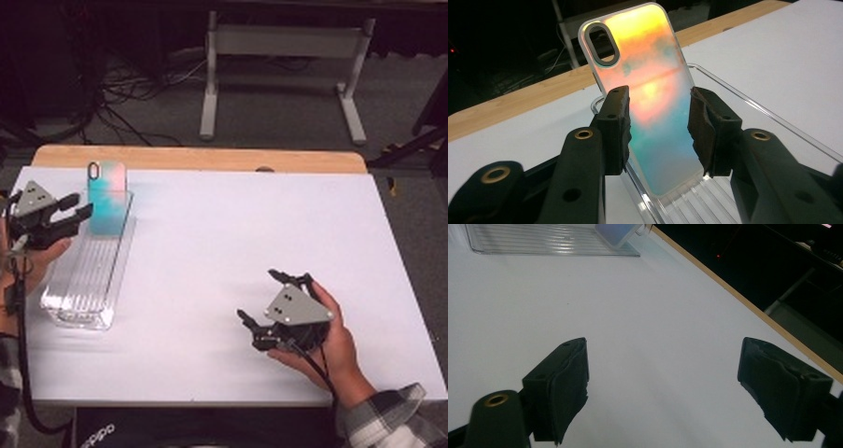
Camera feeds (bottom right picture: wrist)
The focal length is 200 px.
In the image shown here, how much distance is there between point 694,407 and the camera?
0.19 metres

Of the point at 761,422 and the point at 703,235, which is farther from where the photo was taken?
the point at 703,235

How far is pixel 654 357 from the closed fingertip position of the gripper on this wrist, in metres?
0.11

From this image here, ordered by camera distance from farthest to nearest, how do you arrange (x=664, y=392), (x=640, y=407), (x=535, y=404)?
(x=664, y=392)
(x=640, y=407)
(x=535, y=404)

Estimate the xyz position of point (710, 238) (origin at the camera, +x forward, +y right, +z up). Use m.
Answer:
(1.586, 0.512, 0.765)

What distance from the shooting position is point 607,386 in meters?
0.17

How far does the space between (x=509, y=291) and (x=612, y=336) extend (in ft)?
0.37

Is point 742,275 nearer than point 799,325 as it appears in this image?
No

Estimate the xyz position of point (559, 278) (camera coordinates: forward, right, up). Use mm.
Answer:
(249, -106, 70)

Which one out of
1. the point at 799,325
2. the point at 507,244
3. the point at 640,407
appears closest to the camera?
the point at 640,407

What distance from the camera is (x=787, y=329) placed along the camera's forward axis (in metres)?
1.53

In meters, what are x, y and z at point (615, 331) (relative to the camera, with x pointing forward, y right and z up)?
(0.224, -0.033, 0.005)

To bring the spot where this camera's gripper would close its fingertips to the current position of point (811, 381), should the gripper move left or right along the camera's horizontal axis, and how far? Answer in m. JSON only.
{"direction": "right", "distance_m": 0.043}

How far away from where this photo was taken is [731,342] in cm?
29.9

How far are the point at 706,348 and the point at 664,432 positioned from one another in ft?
0.44

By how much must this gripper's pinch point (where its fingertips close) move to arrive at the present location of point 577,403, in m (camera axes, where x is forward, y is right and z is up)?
(-0.032, -0.036, -0.020)

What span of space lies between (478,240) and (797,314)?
5.902ft

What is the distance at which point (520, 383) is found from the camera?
0.491ft

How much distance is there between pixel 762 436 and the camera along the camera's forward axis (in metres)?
0.20

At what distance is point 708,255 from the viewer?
177.0 centimetres

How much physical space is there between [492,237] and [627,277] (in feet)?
0.58

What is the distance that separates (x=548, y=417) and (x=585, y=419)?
9.7cm

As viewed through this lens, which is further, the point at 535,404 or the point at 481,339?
the point at 481,339

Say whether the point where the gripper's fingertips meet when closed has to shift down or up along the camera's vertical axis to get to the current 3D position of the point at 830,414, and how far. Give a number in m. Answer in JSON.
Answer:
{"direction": "down", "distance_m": 0.017}

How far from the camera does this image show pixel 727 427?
0.633 ft

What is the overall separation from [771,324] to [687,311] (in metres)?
0.24

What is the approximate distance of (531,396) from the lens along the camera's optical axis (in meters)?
0.06
